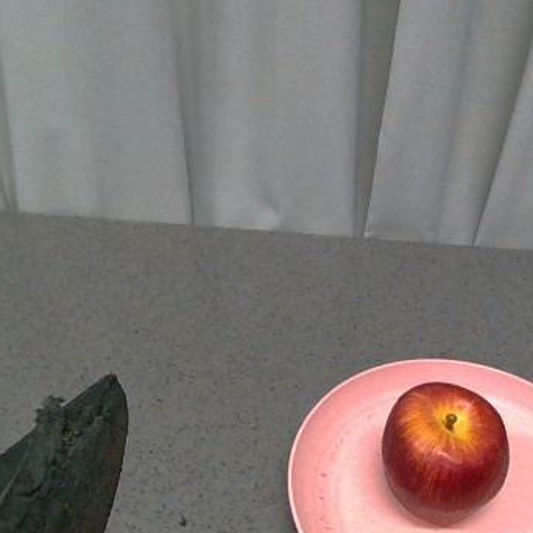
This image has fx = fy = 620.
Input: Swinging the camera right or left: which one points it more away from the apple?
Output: left
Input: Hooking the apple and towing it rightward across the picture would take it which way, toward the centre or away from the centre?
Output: away from the centre
